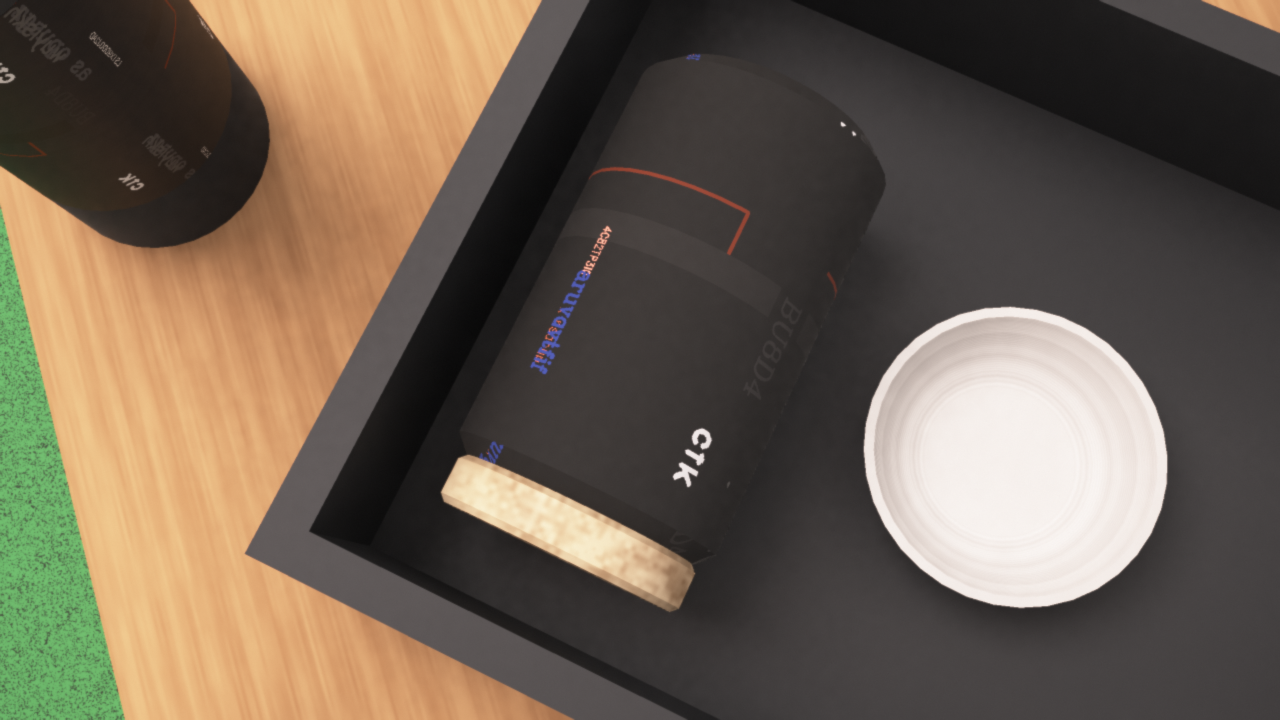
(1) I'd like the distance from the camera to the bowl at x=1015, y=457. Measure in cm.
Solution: ~39.8 centimeters.
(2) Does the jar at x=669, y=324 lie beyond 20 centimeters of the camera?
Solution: Yes.
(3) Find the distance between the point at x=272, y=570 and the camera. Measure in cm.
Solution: ~40.0 centimeters.
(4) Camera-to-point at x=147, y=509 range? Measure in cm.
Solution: ~40.5 centimeters.
